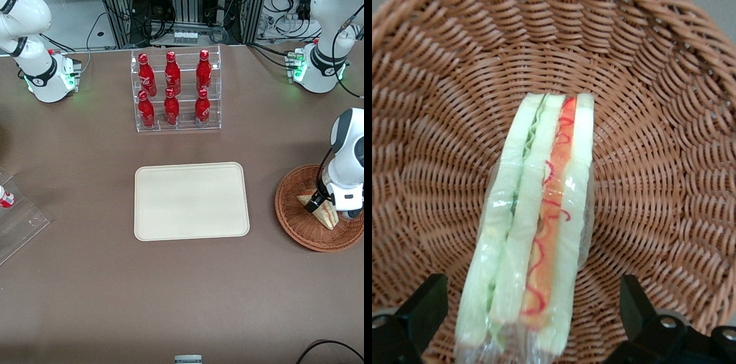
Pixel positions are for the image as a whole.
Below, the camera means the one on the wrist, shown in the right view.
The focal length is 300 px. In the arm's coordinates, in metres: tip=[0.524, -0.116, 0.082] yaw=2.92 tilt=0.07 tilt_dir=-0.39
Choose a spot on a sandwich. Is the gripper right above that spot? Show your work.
Sandwich: at (533, 242)
Spot straight below the gripper: (535, 279)
Gap right in the picture ≈ 0.002 m
Gap up in the picture ≈ 0.030 m
Picture right, in the arm's axes = (cos(yaw), sin(yaw)) = (cos(2.92), sin(2.92)) = (-0.976, 0.220)
Picture up, in the arm's axes = (-sin(yaw), cos(yaw)) = (-0.220, -0.976)
Move = gap right · picture right + gap up · picture up = 0.002 · (-0.976, 0.220) + 0.030 · (-0.220, -0.976) = (-0.009, -0.029) m
New position = tip + move = (0.524, -0.116) + (-0.009, -0.029) = (0.515, -0.145) m
Length of the move = √((-0.009)² + (-0.029)²) = 0.030 m
Lined up (within 0.02 m)? 0.030 ≥ 0.02, so no
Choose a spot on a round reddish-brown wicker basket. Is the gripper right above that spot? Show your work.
Round reddish-brown wicker basket: at (677, 151)
Spot straight below the gripper: (535, 279)
Gap right in the picture ≈ 0.095 m
Gap up in the picture ≈ 0.068 m
Picture right, in the arm's axes = (cos(yaw), sin(yaw)) = (cos(2.92), sin(2.92)) = (-0.976, 0.220)
Picture up, in the arm's axes = (-sin(yaw), cos(yaw)) = (-0.220, -0.976)
Move = gap right · picture right + gap up · picture up = 0.095 · (-0.976, 0.220) + 0.068 · (-0.220, -0.976) = (-0.108, -0.045) m
New position = tip + move = (0.524, -0.116) + (-0.108, -0.045) = (0.416, -0.161) m
Length of the move = √((-0.108)² + (-0.045)²) = 0.117 m
Lined up (within 0.02 m)? 0.117 ≥ 0.02, so no
